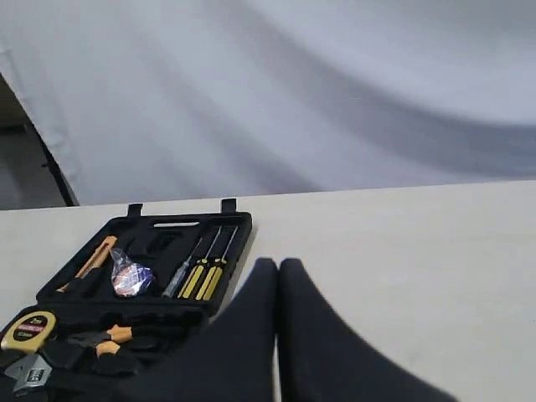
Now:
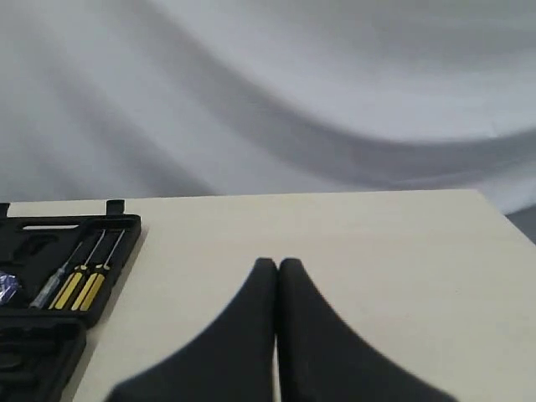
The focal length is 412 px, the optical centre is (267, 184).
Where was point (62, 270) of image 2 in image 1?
[187, 263]
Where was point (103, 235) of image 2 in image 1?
[219, 231]
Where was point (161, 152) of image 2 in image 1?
[267, 151]
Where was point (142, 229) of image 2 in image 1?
[253, 226]
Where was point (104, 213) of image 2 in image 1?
[219, 211]
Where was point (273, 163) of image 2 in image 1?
[379, 156]
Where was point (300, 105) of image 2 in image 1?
[406, 94]
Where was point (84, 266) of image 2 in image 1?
[204, 260]
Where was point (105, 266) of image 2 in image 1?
[223, 260]
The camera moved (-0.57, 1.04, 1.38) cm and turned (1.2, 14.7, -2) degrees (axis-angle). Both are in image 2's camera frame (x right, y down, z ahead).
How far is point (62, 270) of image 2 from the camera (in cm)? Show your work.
Same point in image 1: (187, 263)
Lens distortion: small
With the camera's turn undone = (187, 263) rotated by (-1.2, -14.7, 2) degrees = (65, 275)
Disparity in y = 275 - 270 = 5 px, too small to triangulate
Depth by eye: about 55.3 cm
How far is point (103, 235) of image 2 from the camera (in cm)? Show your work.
Same point in image 1: (219, 231)
Lens distortion: small
With the camera's turn undone = (219, 231) rotated by (-1.2, -14.7, 2) degrees = (104, 239)
Disparity in y = 239 - 235 = 4 px, too small to triangulate
Depth by eye: about 63.5 cm
